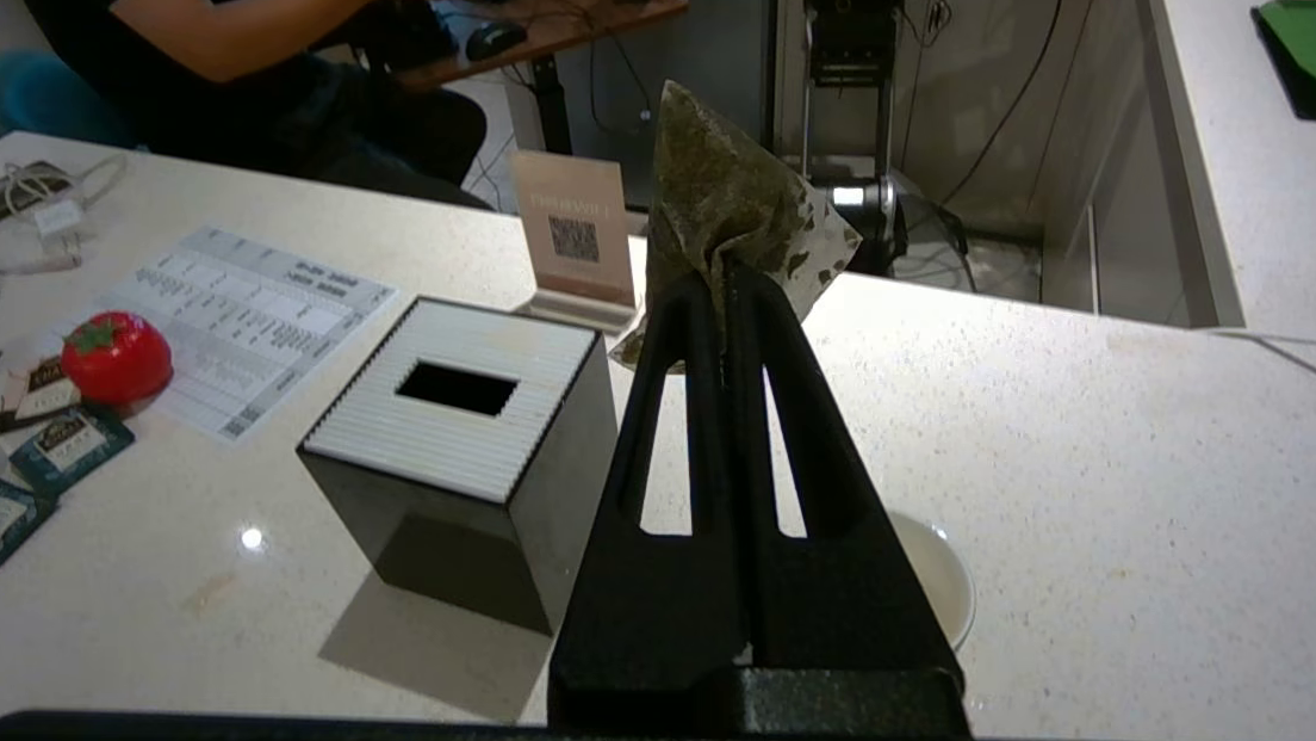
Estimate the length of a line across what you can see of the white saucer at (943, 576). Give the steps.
Actual size ≈ 6.4 cm
Edge pixels: (915, 517), (969, 630)
Apparent size = √((969 − 915)² + (630 − 517)²) = 125 px
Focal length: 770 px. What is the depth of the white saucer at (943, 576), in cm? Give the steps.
Distance from the camera = focal length × actual size ÷ apparent size = 770 × 6.4 ÷ 125 = 39.4 cm
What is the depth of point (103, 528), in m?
0.58
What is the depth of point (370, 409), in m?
0.44
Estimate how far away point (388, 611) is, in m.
0.52
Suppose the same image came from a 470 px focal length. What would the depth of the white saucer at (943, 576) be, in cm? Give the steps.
Distance from the camera = focal length × actual size ÷ apparent size = 470 × 6.4 ÷ 125 = 24.1 cm
